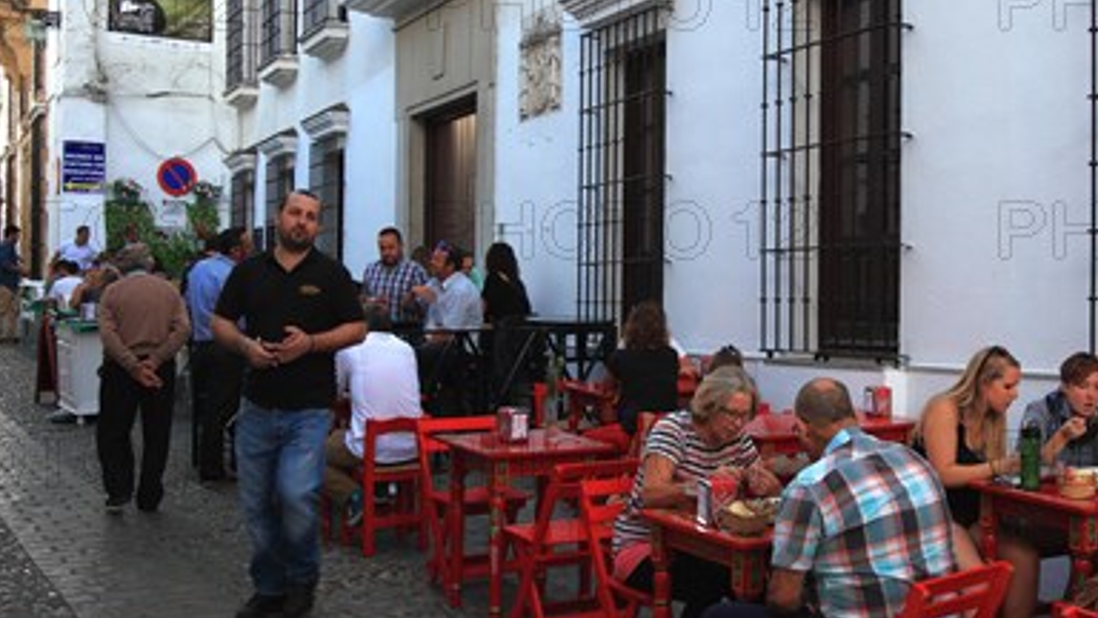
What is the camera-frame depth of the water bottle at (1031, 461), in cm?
498.4
